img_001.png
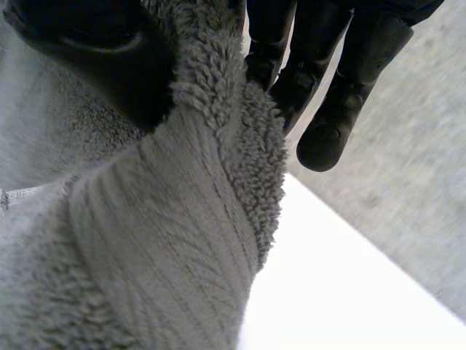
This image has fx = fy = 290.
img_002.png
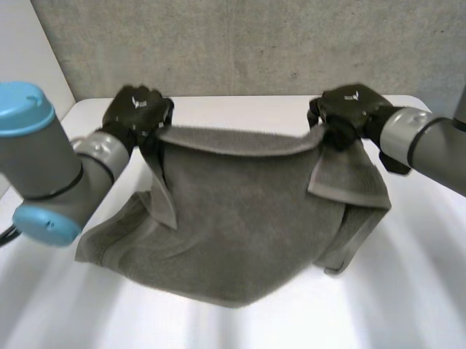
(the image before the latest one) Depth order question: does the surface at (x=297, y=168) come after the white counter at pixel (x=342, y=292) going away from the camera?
yes

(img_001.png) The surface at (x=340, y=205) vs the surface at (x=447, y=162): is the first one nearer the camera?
no

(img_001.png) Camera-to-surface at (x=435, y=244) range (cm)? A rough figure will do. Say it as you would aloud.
fifty-two centimetres

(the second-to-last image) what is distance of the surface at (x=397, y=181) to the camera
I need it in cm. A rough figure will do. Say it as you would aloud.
fifty-five centimetres

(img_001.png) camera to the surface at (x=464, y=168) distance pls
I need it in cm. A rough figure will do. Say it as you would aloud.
forty-eight centimetres

